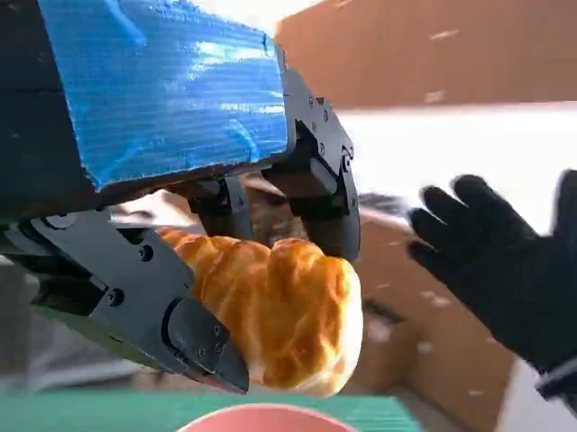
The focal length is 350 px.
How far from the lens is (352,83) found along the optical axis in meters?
2.485

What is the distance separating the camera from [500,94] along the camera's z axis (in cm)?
166.2

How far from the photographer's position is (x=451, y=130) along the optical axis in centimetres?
199.4

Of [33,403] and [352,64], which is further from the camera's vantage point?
[352,64]

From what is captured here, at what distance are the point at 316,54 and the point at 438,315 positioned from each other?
2.219 meters

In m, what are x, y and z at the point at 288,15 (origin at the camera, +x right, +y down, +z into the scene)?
(0.007, -1.890, 3.269)

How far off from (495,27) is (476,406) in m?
1.726

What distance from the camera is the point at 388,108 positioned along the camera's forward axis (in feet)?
7.301

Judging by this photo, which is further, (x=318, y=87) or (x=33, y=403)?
(x=318, y=87)

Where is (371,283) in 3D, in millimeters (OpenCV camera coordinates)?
(452, 351, 1889)

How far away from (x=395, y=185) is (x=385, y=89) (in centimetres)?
61.8

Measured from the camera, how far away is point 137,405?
0.408 meters

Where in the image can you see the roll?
(271, 315)

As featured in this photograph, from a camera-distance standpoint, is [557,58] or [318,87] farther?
[318,87]

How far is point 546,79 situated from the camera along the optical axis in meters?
1.503

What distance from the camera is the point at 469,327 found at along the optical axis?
147.4 cm

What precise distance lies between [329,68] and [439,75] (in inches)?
39.17

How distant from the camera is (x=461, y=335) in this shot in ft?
4.896
